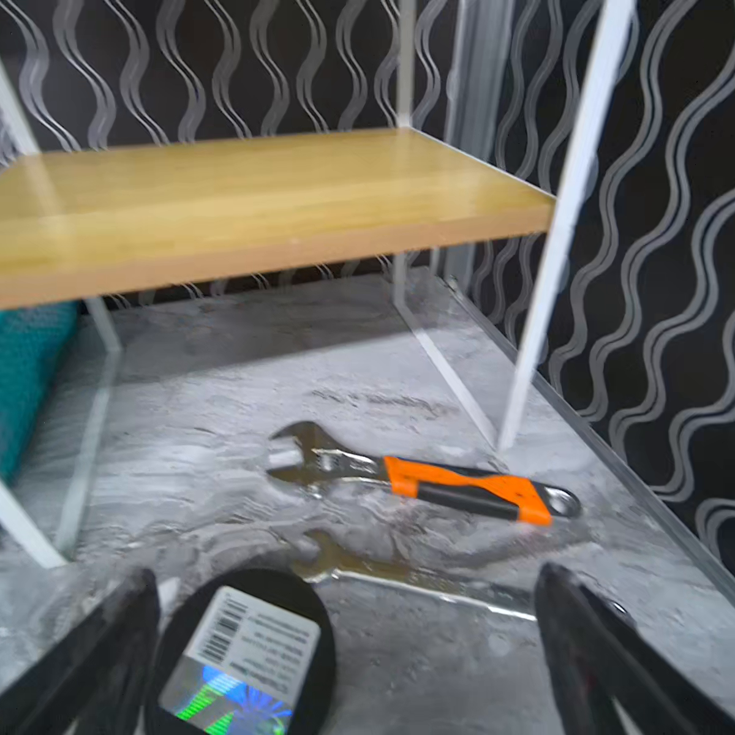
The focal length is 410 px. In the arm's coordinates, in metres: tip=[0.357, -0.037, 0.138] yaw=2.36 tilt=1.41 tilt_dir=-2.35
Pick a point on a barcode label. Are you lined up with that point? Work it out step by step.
Barcode label: at (239, 656)
Spot straight below the gripper: below the image
Error right in the image ≈ -0.047 m
Error up in the image ≈ 0.028 m
Image right, in the arm's axes = (cos(yaw), sin(yaw)) = (cos(2.36), sin(2.36)) = (-0.710, 0.704)
Image up, in the arm's axes = (-sin(yaw), cos(yaw)) = (-0.704, -0.710)
Move = error right × image right + error up × image up = -0.047 × (-0.710, 0.704) + 0.028 × (-0.704, -0.710) = (0.014, -0.053) m
Goal = tip + move = (0.357, -0.037) + (0.014, -0.053) = (0.371, -0.090) m
Length of the move = √(0.014² + (-0.053)²) = 0.055 m
Lined up (within 0.02 m)? 0.055 ≥ 0.02, so no
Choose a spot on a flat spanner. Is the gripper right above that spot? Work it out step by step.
Flat spanner: at (394, 572)
Spot straight below the gripper: below the image
Error right in the image ≈ 0.026 m
Error up in the image ≈ 0.071 m
Image right, in the arm's axes = (cos(yaw), sin(yaw)) = (cos(2.36), sin(2.36)) = (-0.710, 0.704)
Image up, in the arm's axes = (-sin(yaw), cos(yaw)) = (-0.704, -0.710)
Move = error right × image right + error up × image up = 0.026 × (-0.710, 0.704) + 0.071 × (-0.704, -0.710) = (-0.068, -0.032) m
Goal = tip + move = (0.357, -0.037) + (-0.068, -0.032) = (0.289, -0.069) m
Length of the move = √((-0.068)² + (-0.032)²) = 0.075 m
Lined up (within 0.02 m)? 0.075 ≥ 0.02, so no
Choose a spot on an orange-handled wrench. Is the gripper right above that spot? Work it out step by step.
Orange-handled wrench: at (469, 486)
Spot straight below the gripper: below the image
Error right in the image ≈ 0.076 m
Error up in the image ≈ 0.115 m
Image right, in the arm's axes = (cos(yaw), sin(yaw)) = (cos(2.36), sin(2.36)) = (-0.710, 0.704)
Image up, in the arm's axes = (-sin(yaw), cos(yaw)) = (-0.704, -0.710)
Move = error right × image right + error up × image up = 0.076 × (-0.710, 0.704) + 0.115 × (-0.704, -0.710) = (-0.135, -0.028) m
Goal = tip + move = (0.357, -0.037) + (-0.135, -0.028) = (0.222, -0.065) m
Length of the move = √((-0.135)² + (-0.028)²) = 0.138 m
Lined up (within 0.02 m)? 0.138 ≥ 0.02, so no
